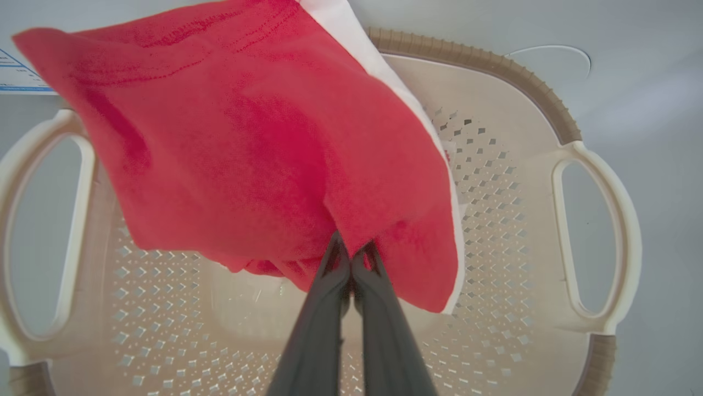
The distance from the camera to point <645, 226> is 34.4 cm.
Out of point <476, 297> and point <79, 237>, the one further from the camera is point <476, 297>.
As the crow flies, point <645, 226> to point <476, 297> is 34.2 cm.
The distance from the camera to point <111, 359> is 16.0 cm.
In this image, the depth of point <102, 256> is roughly 16.7 cm.
